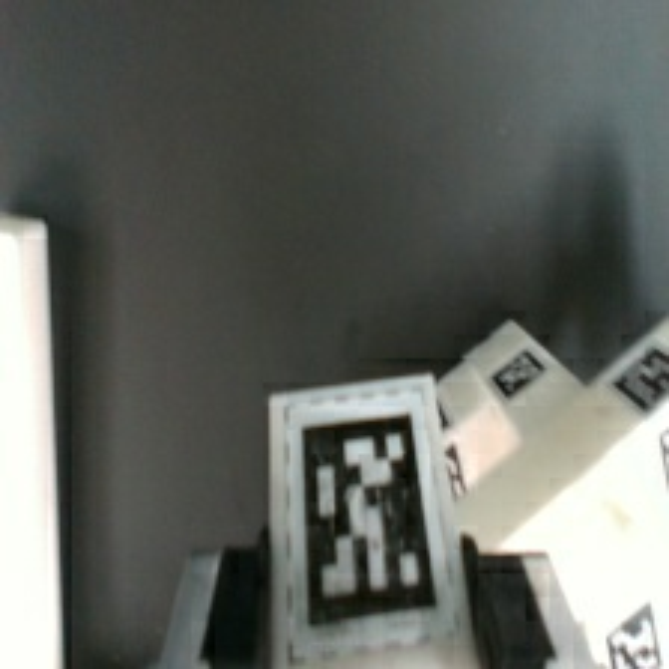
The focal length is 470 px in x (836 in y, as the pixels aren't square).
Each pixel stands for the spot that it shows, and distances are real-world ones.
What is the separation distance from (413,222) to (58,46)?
18.2 cm

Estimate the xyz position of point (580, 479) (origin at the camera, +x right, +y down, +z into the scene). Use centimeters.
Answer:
(8.7, 3.0, 17.0)

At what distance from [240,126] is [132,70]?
5.3 cm

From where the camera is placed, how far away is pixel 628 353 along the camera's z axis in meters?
0.198

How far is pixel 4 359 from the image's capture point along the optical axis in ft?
0.733

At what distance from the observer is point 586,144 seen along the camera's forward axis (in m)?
0.256

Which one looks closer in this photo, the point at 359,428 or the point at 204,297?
the point at 359,428

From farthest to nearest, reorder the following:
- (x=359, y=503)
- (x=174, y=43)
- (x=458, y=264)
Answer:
1. (x=458, y=264)
2. (x=174, y=43)
3. (x=359, y=503)

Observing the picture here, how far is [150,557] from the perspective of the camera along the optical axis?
0.862 ft

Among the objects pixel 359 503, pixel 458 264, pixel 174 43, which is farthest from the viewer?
pixel 458 264

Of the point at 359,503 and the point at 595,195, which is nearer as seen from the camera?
the point at 359,503

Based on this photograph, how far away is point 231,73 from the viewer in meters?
0.235

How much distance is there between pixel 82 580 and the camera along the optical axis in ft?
0.854

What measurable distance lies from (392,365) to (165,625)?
0.153 metres

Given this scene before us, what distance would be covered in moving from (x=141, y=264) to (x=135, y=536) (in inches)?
3.35

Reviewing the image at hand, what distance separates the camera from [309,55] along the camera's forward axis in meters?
0.237

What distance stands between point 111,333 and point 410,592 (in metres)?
0.206

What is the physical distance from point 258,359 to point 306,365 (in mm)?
26

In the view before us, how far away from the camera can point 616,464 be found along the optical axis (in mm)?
169

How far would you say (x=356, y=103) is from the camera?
0.243 m

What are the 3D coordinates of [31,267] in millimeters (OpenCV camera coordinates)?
(-147, -17, 227)

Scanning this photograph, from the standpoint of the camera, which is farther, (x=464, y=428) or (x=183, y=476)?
(x=183, y=476)

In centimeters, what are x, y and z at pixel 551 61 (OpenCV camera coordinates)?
(11.1, -7.9, 24.9)
